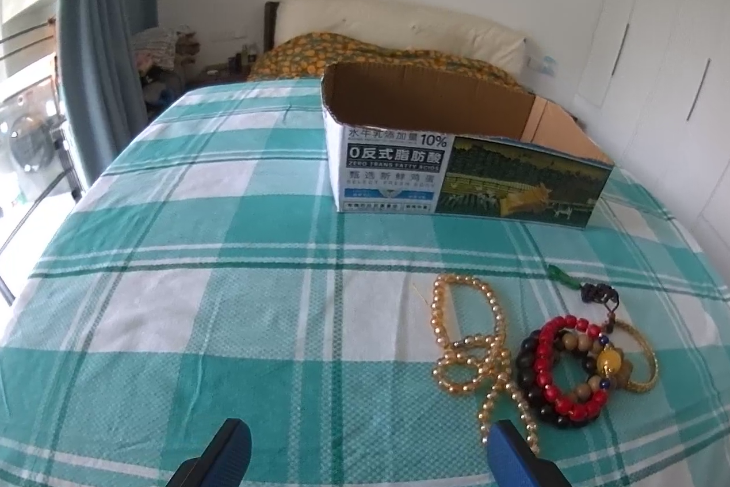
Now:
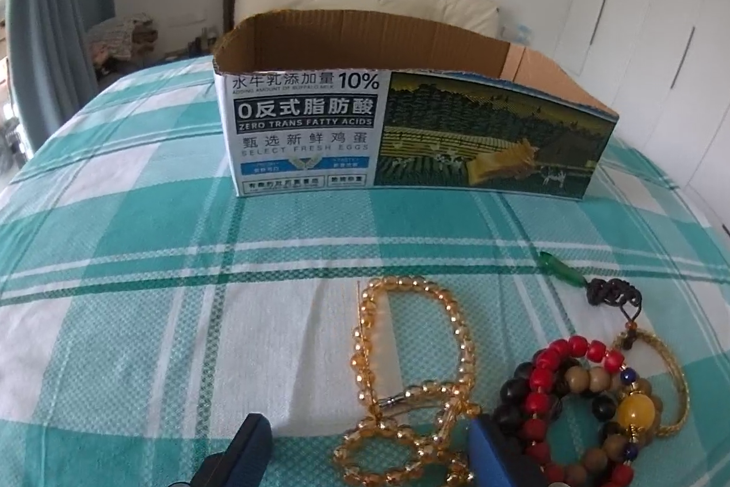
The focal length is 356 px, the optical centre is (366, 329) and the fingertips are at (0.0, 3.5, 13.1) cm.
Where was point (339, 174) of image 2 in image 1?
[412, 203]
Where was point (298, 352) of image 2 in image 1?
[397, 314]
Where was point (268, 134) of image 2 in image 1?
[368, 170]
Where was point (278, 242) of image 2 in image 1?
[374, 246]
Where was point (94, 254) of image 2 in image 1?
[225, 240]
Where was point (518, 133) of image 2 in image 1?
[536, 180]
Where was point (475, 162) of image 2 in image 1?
[505, 199]
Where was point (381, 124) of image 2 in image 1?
[444, 170]
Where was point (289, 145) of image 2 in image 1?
[381, 179]
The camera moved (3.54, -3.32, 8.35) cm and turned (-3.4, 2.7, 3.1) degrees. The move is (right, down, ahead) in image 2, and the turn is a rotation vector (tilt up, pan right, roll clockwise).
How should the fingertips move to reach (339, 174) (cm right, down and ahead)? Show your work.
Same point in image 1: (412, 203)
Lens distortion: too large to triangulate
Depth ≈ 19.9 cm
Right of the camera ≈ -1.6 cm
Down from the camera ≈ -9.3 cm
From the fingertips = (right, down, depth) − fingertips = (-1.6, -9.3, 19.9) − (0.0, 3.5, 13.1) = (-1.6, -12.8, 6.8) cm
Would the fingertips close on that exact spot? no
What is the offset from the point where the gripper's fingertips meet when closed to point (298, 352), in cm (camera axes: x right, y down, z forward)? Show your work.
Same point in image 1: (397, 314)
Lens distortion: small
With the camera's turn undone = (397, 314) rotated by (3.4, -2.7, -3.1) degrees = (379, 292)
Disparity in x = 379 − 298 = 81 px
Pixels from centre = 379 − 366 = 13 px
Depth = (focal length × move right − pixels from centre × move ahead) / disparity = (356 × 3.54 − 13 × 8.35) / 81 = (1260.24 − 108.55) / 81 = 1151.69 / 81 = 14.2 cm
Right of the camera = (x − centre x) × depth / focal length = (298 − 366) × 14.2 / 356 = -2.7 cm
Down from the camera = (y − centre y) × depth / focal length = (352 − 329) × 14.2 / 356 = 0.9 cm
From the fingertips = (right, down, depth) − fingertips = (-2.7, 0.9, 14.2) − (0.0, 3.5, 13.1) = (-2.7, -2.6, 1.1) cm
Would the fingertips close on that exact spot? no
